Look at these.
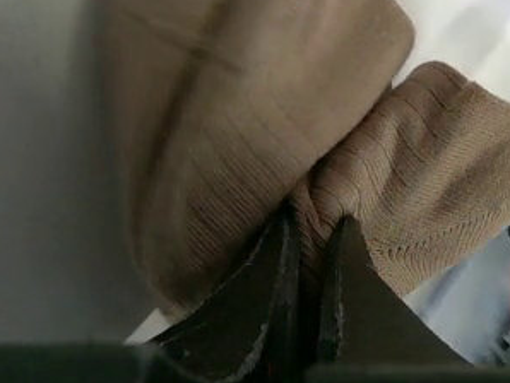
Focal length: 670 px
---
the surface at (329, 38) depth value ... 12.9 cm
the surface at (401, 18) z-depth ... 14.1 cm
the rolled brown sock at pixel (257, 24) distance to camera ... 11.0 cm
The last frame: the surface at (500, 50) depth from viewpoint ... 27.9 cm
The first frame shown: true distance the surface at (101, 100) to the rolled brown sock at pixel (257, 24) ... 2.8 cm
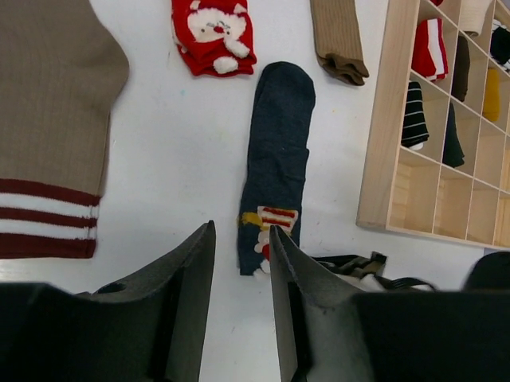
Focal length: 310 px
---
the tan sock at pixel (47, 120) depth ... 24.2 cm
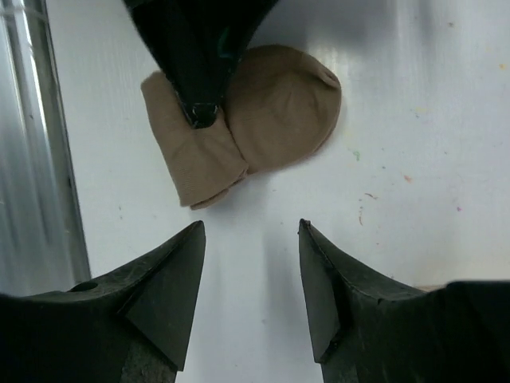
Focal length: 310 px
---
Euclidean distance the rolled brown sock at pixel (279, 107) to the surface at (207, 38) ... 6.7 cm
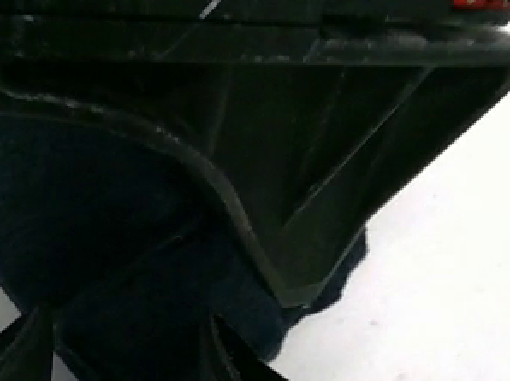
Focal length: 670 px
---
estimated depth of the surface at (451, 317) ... 23.9 cm
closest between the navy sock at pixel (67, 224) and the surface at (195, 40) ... The surface at (195, 40)
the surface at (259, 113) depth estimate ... 12.0 cm
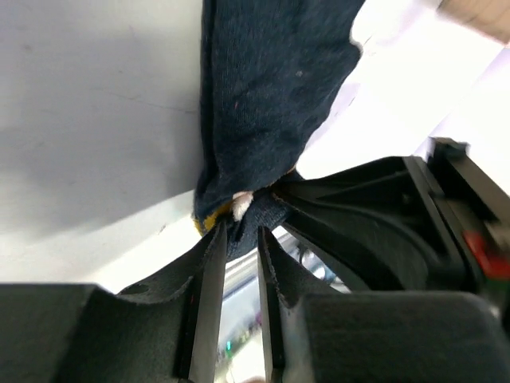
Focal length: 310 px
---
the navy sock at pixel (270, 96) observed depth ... 13.1 cm
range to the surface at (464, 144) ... 15.6 cm
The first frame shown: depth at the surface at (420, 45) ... 20.2 cm
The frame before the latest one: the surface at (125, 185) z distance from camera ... 17.2 cm
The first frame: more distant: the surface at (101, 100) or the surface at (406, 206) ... The surface at (406, 206)
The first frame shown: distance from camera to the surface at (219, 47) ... 10.9 cm
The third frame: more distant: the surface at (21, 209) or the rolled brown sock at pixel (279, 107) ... The surface at (21, 209)
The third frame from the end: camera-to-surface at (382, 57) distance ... 21.1 cm
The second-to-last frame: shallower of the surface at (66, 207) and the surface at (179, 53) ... The surface at (179, 53)
